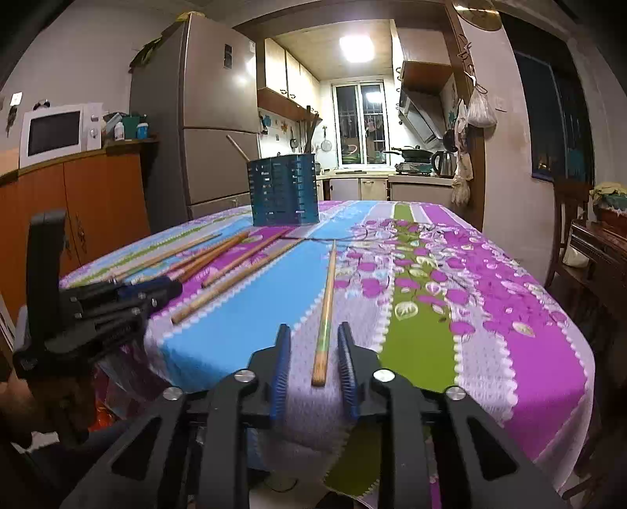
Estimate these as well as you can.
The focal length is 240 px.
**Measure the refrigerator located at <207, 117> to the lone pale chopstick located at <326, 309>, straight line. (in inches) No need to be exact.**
44 inches

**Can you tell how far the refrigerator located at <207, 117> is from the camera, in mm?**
881 millimeters

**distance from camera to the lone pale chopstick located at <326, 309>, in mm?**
168 millimeters

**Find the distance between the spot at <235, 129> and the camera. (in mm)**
1071 millimeters

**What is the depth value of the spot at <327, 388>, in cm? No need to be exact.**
11 centimeters

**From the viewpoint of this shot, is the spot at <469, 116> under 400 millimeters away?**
no

